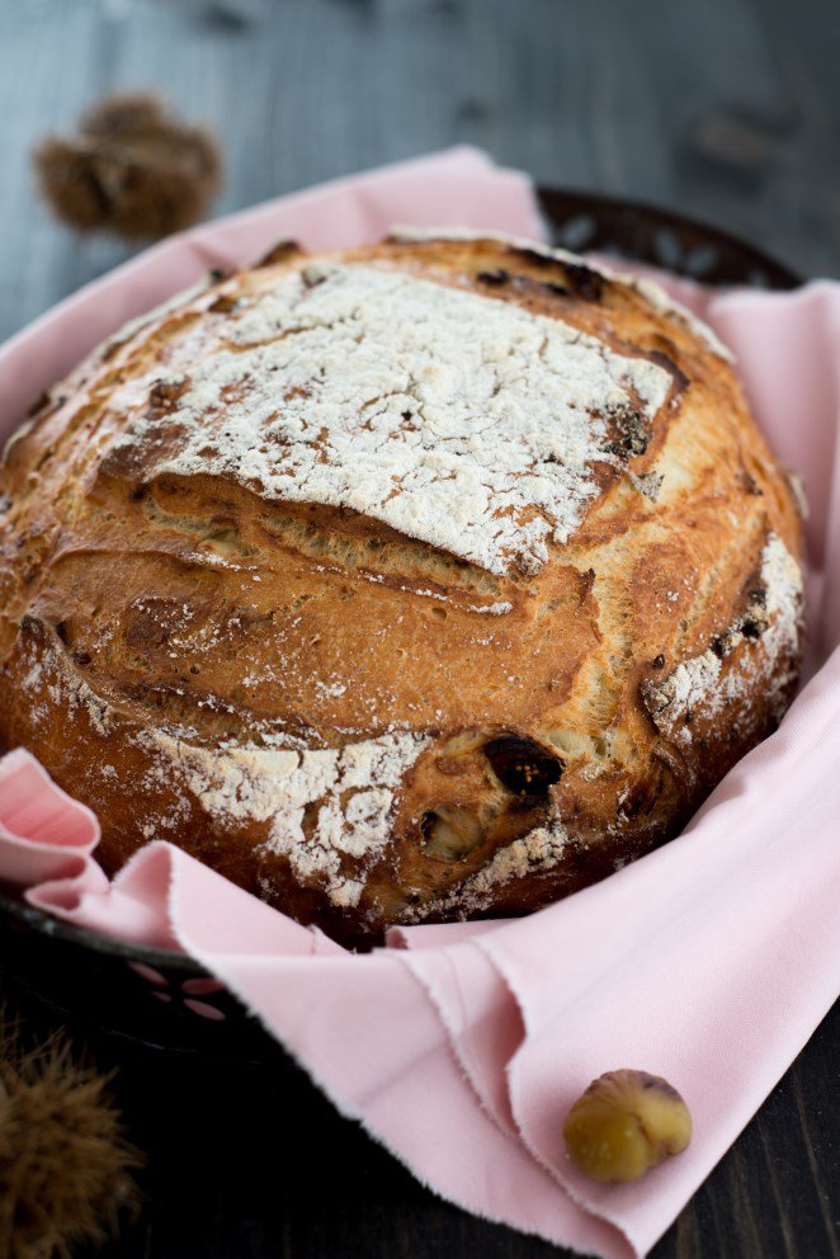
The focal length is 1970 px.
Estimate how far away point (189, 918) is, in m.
0.407
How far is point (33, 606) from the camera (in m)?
0.467
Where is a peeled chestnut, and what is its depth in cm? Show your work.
Position in the image: (626, 1126)
Edge pixels: (567, 1149), (684, 1102)
Size in pixels = sqrt((684 - 567)^2 + (1149 - 1102)^2) = 126 px
True size ≈ 2.6 cm
Distance = focal length * true size / size in pixels = 1970 * 2.6 / 126 = 40.7 cm
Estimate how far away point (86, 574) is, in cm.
46.5
